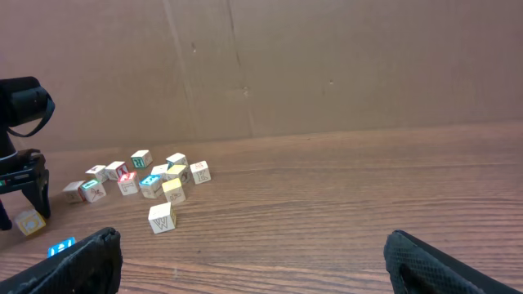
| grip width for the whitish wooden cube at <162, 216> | 4 cm |
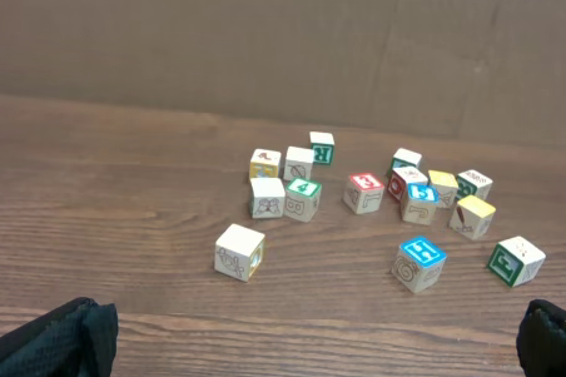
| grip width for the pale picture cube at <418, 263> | 4 cm |
